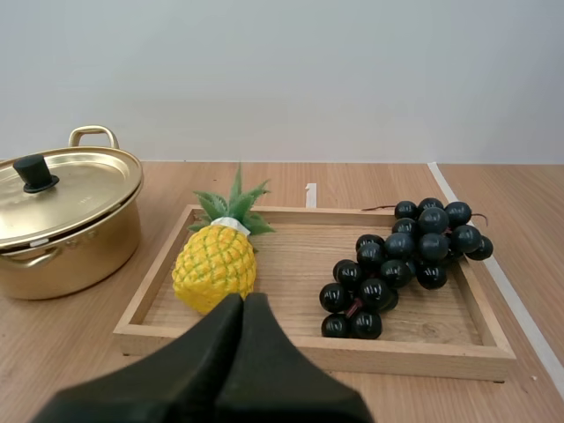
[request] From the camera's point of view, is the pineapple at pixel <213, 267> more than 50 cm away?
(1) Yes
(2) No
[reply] (2) No
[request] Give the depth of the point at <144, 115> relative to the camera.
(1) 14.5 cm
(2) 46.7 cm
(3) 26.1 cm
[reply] (2) 46.7 cm
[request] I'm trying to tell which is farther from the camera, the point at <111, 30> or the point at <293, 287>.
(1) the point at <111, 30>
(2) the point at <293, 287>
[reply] (1) the point at <111, 30>
